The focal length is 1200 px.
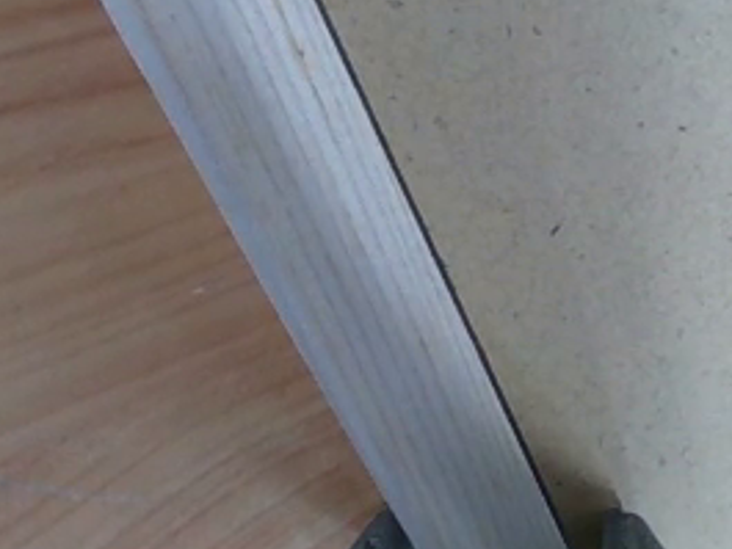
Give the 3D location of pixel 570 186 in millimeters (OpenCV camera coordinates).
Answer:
(22, -9, 127)

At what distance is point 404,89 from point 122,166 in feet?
0.10

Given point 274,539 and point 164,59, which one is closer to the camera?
point 164,59

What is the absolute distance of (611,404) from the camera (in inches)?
5.51

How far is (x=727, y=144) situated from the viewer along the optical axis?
0.418ft

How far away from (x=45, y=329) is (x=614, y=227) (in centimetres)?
6.1

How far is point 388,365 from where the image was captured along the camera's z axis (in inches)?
4.99

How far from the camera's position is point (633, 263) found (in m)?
0.13

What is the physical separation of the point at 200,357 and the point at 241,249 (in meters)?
0.02

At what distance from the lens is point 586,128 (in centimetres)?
12.4

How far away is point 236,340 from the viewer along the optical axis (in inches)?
5.33

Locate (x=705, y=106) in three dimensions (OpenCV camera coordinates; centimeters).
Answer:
(3.6, -1.8, 12.5)

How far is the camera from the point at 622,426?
14.1 cm

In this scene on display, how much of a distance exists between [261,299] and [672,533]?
62 mm

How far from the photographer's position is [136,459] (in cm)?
13.9

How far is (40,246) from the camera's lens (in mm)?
126

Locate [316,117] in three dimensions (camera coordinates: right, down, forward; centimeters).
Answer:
(-0.4, -1.5, 11.5)
